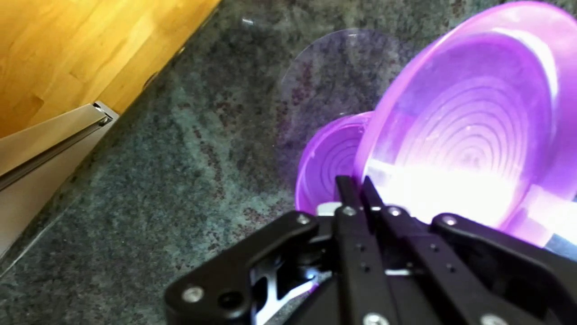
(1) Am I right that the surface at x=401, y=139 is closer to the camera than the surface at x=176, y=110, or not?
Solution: yep
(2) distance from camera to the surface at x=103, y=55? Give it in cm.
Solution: 102.1cm
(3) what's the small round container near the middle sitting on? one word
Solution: Countertop
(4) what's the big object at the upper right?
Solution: a translucent purple bowl
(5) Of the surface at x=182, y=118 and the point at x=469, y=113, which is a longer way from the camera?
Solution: the surface at x=182, y=118
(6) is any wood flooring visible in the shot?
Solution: Yes, wood flooring shows in the top left corner.
